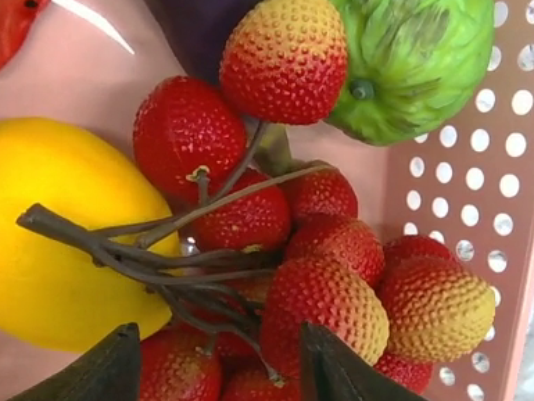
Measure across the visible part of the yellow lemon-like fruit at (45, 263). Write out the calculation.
Actual span ≈ 6.8 cm
Edge pixels: (45, 118), (45, 347)
Span in the image = 347 − 118 = 229 px
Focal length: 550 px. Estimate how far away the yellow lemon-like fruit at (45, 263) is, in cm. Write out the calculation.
Distance = focal length × actual span / span in the image = 550 × 6.8 / 229 = 16.3 cm
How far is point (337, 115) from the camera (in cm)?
19.6
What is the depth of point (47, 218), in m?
0.13
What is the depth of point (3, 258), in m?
0.15
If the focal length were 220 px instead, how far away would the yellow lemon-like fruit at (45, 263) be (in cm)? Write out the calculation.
Distance = focal length × actual span / span in the image = 220 × 6.8 / 229 = 6.5 cm
